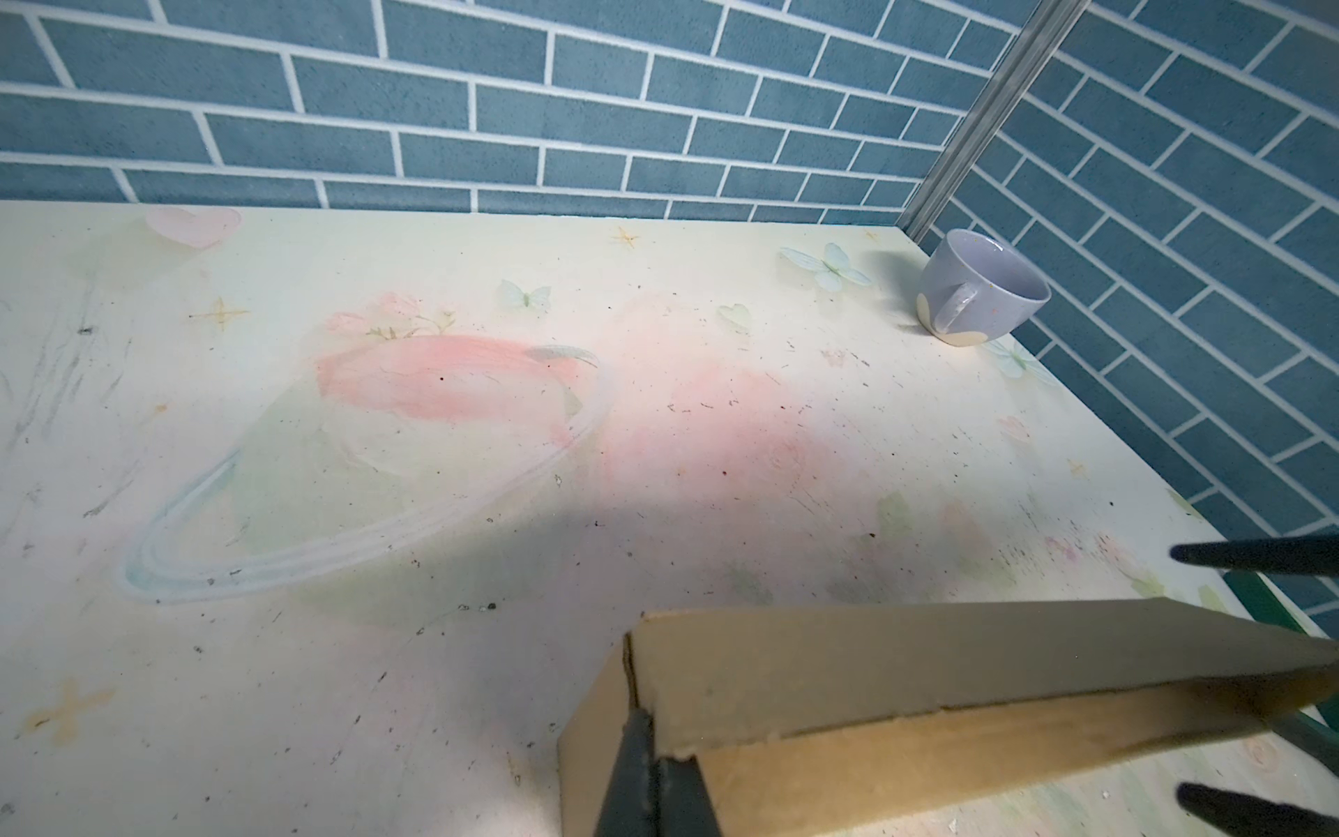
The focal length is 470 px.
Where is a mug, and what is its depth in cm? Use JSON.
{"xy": [983, 289], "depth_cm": 46.1}
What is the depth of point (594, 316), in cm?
39.8
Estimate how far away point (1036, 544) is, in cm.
38.4
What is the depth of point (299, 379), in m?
0.291
